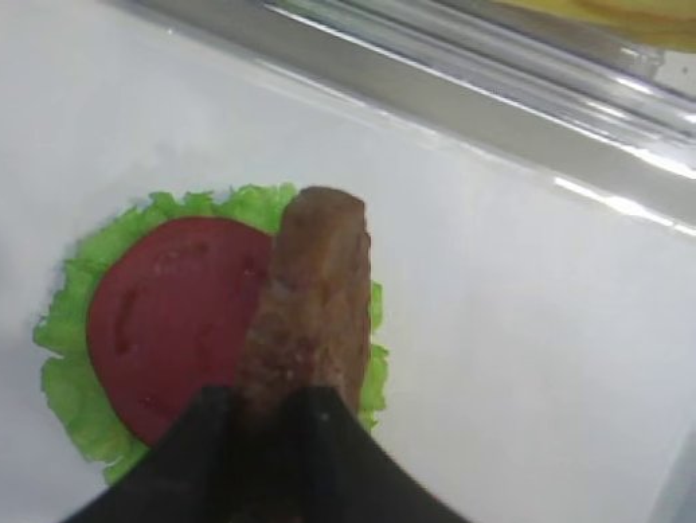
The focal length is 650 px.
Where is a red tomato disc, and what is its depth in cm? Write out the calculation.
Position in the image: (172, 308)
Endpoints: (134, 433), (199, 218)
Apparent size = sqrt((199 - 134)**2 + (433 - 218)**2) = 225 px
Real size ~ 7.6 cm
Distance = focal length * real size / apparent size = 650 * 7.6 / 225 = 22.0 cm
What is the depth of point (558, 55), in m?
0.190
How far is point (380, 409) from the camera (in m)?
0.226
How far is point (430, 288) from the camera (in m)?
0.241
